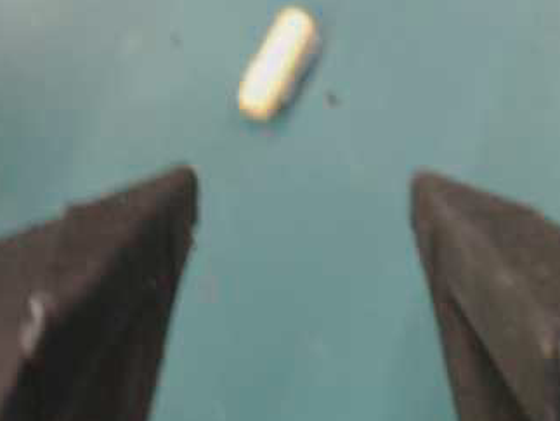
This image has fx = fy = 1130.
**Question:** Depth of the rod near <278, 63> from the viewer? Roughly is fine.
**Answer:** 24 centimetres

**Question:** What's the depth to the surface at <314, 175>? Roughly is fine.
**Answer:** 24 centimetres

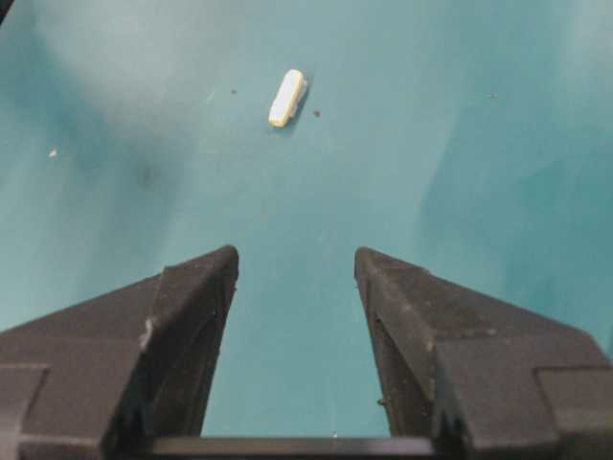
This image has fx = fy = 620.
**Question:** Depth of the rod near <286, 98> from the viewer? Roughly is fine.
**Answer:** 26 centimetres

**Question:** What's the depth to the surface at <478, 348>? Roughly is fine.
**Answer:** 8 centimetres

